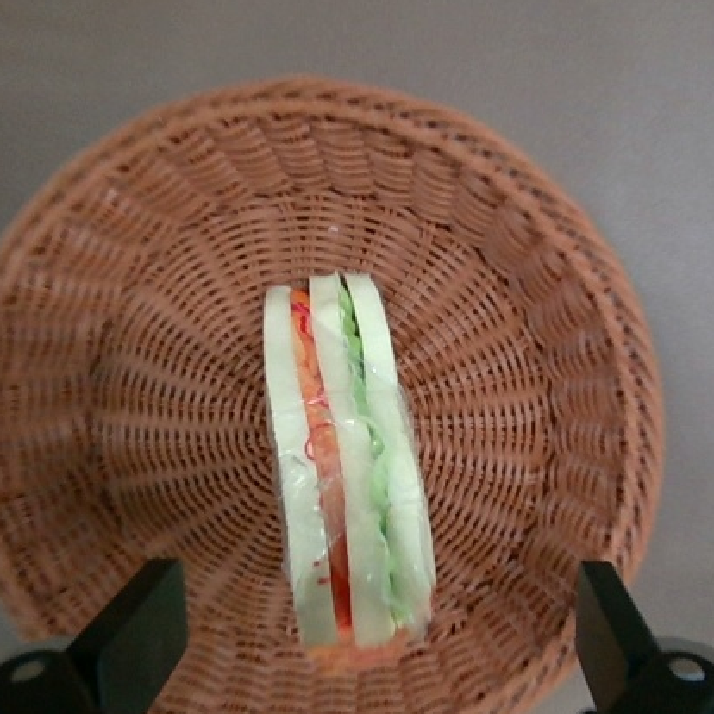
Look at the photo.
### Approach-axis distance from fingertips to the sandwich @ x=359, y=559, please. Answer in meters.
Roughly 0.045 m ahead of the tips.

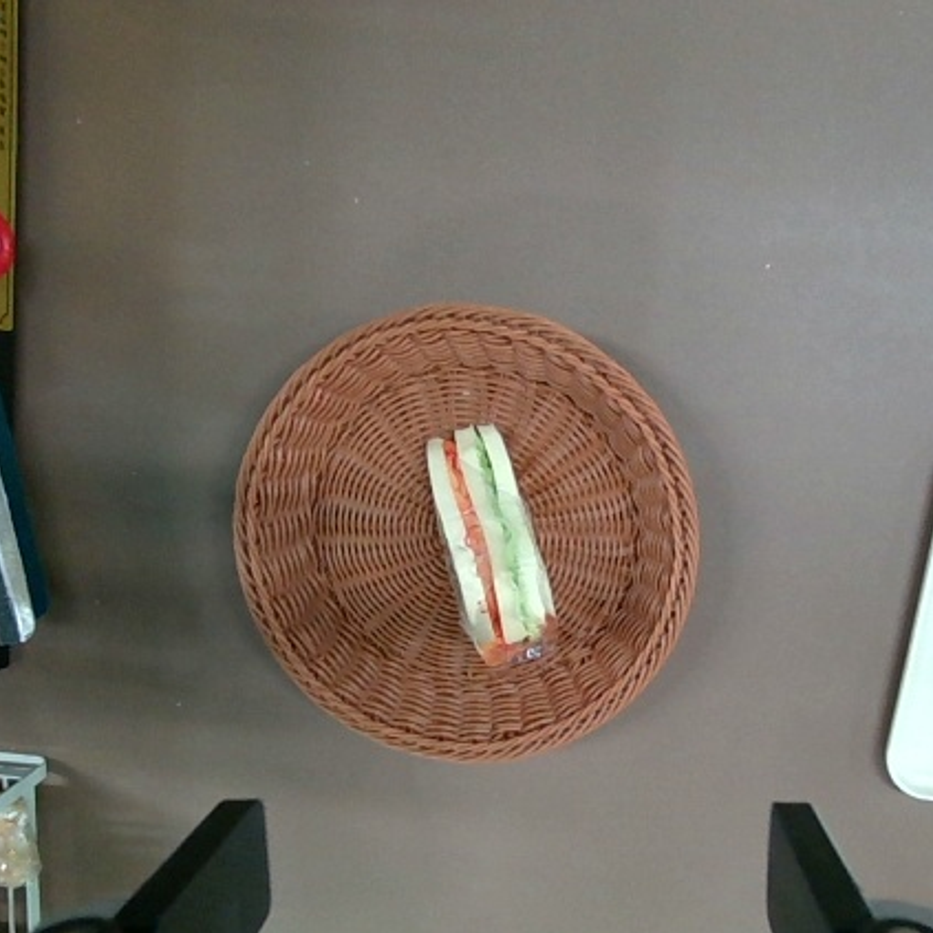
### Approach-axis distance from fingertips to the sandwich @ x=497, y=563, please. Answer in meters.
Roughly 0.326 m ahead of the tips.

